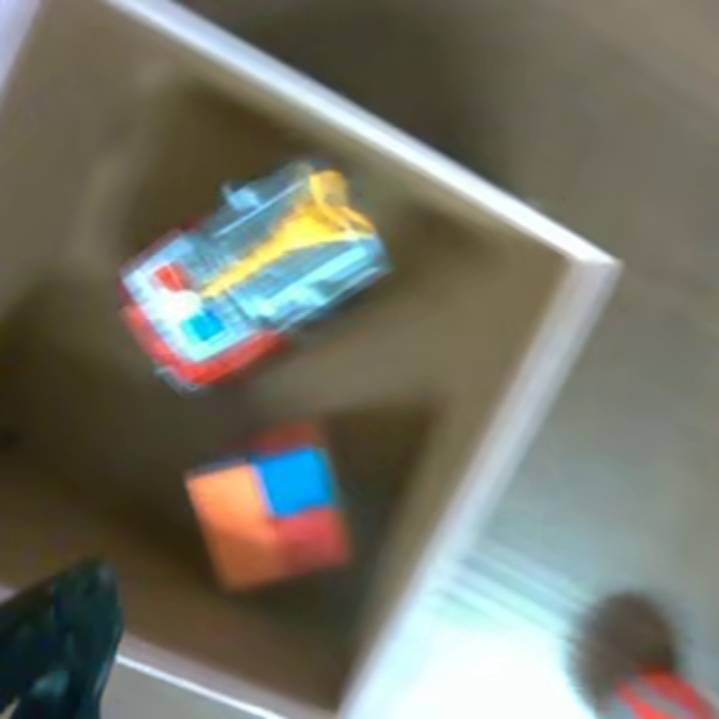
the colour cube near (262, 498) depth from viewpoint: 26.0 centimetres.
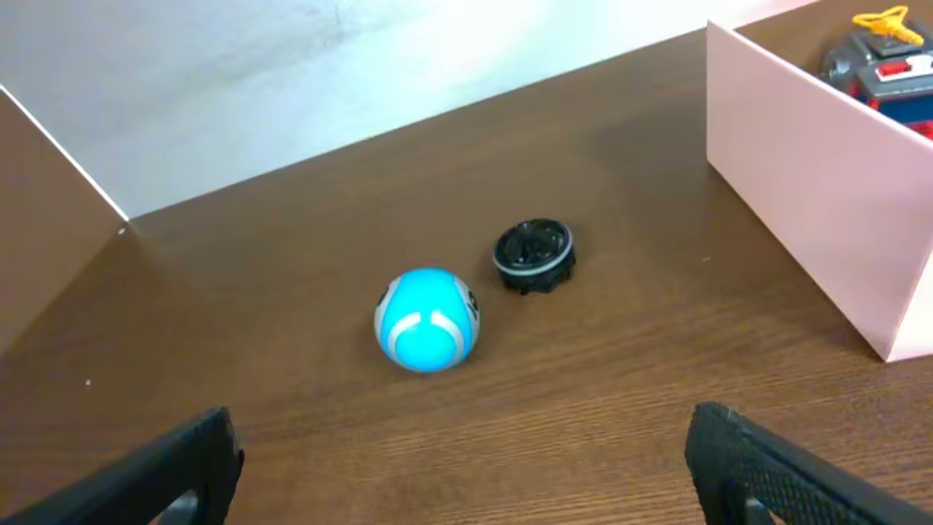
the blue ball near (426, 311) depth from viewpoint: 25.1 centimetres.
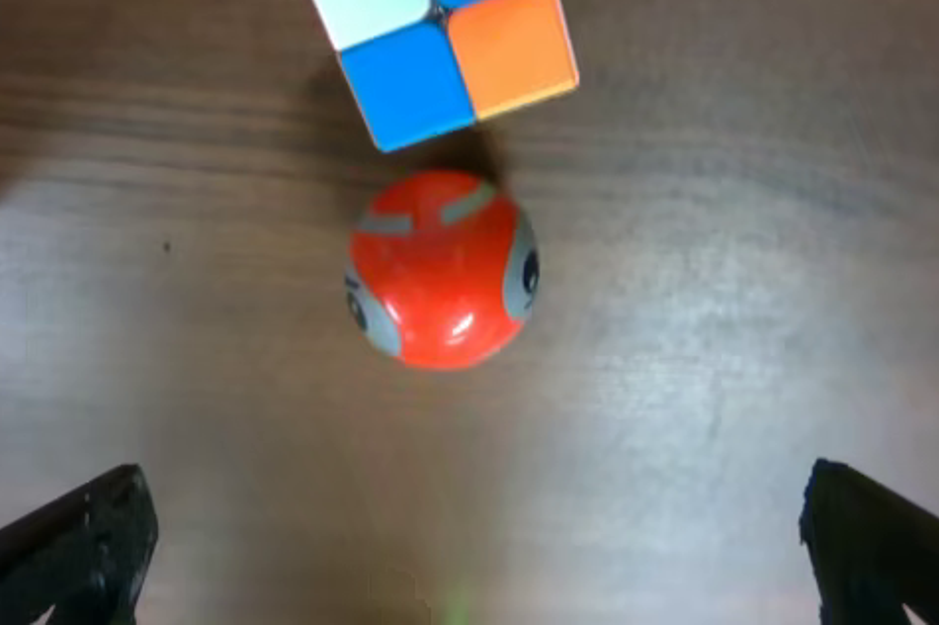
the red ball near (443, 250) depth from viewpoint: 16.9 centimetres.
